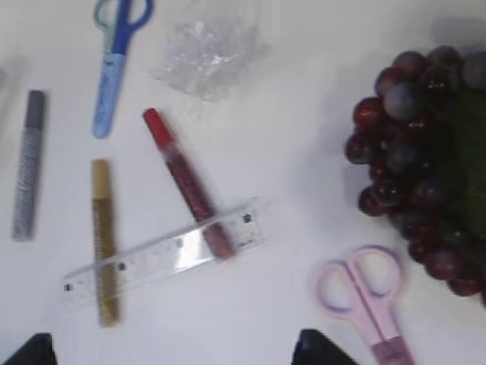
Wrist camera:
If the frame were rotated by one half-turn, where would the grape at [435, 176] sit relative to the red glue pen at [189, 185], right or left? Left.
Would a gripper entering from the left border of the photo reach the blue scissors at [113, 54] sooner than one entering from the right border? Yes.
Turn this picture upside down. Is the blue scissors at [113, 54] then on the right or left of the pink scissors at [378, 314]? Right.
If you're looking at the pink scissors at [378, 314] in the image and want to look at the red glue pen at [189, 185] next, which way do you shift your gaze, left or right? Left.
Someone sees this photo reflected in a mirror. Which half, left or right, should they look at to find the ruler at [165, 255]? Right.
